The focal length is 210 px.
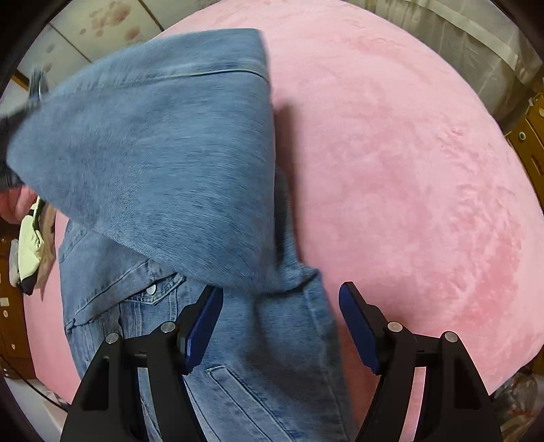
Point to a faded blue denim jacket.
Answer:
[153, 153]

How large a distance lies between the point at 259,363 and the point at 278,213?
13.2 cm

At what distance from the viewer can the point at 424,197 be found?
164 mm

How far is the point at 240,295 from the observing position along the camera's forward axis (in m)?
0.171

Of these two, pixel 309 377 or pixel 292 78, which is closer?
pixel 309 377

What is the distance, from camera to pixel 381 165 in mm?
179

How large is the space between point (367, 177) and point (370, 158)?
2.2cm

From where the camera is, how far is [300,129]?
0.204 metres

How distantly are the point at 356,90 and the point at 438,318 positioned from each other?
0.274 meters

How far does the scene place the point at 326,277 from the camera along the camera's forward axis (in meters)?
0.169

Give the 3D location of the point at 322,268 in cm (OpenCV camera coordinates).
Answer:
(3.8, 3.0, 17.1)

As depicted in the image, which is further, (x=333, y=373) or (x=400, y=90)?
(x=400, y=90)

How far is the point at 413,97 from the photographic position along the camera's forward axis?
19.0 centimetres

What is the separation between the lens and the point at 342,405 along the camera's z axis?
0.128 meters

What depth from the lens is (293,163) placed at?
0.644 ft

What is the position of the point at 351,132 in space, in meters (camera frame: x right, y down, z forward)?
(0.079, -0.106, 0.192)

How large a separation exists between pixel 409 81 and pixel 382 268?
0.909ft

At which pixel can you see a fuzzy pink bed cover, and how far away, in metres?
[408,170], 0.172 metres
